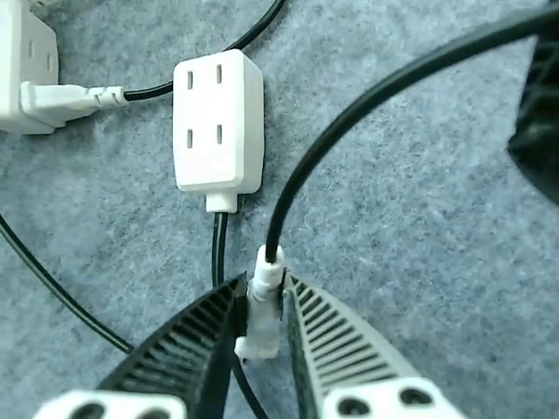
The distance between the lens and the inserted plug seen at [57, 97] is 6.1 inches.
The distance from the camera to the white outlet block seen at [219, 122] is 5.0 inches.
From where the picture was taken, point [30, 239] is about 6.8 inches away.
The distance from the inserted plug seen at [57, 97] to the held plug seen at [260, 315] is 4.6 inches.
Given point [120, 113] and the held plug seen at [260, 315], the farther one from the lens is point [120, 113].
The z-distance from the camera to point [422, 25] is 5.1 inches.
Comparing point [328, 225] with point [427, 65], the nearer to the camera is point [427, 65].
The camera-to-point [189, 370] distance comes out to 3.2 inches.
